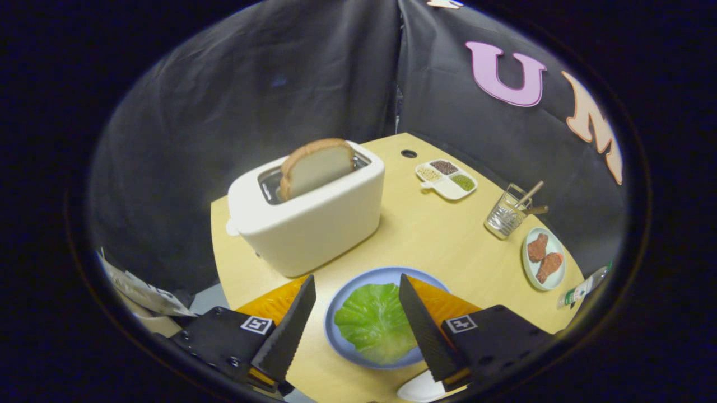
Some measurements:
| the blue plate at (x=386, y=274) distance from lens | 27 cm |
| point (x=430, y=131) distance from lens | 68 cm |
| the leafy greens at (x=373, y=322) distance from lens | 21 cm |
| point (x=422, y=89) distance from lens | 56 cm |
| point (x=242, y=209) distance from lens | 18 cm |
